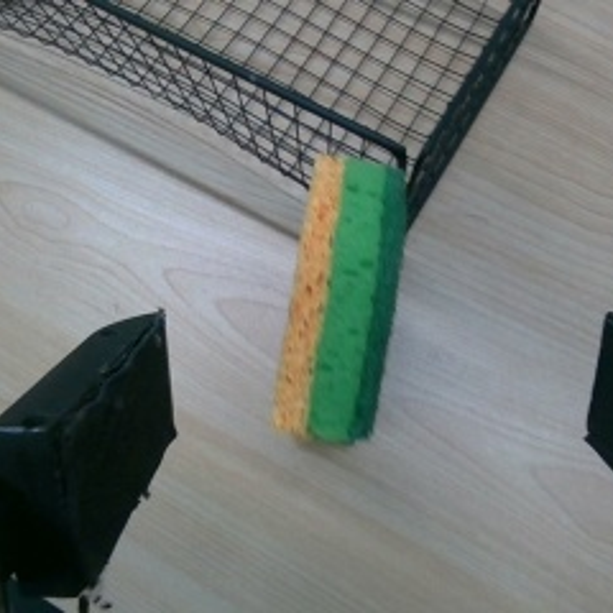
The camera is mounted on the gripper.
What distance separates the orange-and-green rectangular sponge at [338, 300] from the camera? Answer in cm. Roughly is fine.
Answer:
14 centimeters
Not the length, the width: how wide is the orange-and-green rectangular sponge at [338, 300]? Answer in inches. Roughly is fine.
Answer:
1 inch
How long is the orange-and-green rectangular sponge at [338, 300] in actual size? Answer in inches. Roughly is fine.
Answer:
3 inches
